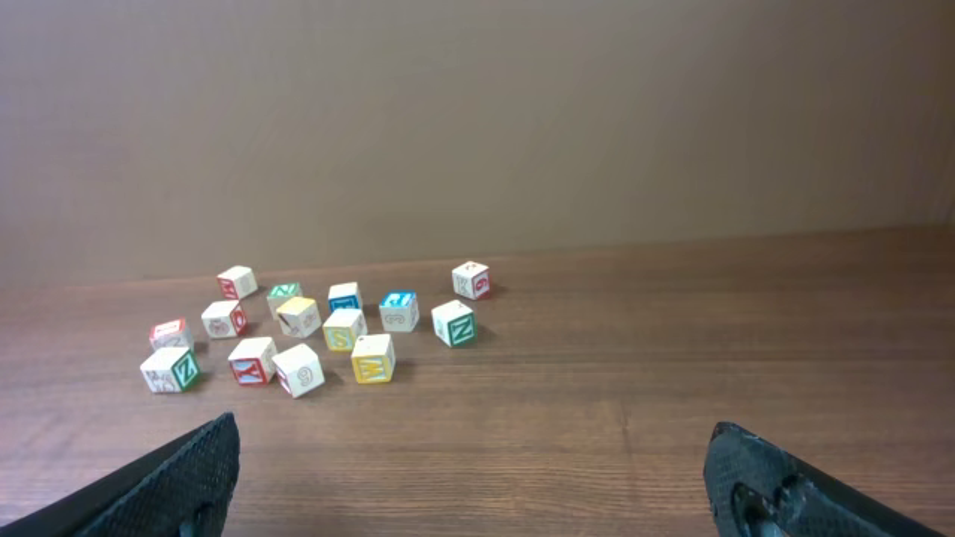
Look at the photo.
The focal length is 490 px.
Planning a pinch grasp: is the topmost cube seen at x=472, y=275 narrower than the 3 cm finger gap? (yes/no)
No.
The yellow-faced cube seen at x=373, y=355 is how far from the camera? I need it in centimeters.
41 cm.
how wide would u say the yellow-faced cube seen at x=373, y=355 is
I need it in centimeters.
4 cm.
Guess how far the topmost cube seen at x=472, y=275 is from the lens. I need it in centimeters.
53 cm.
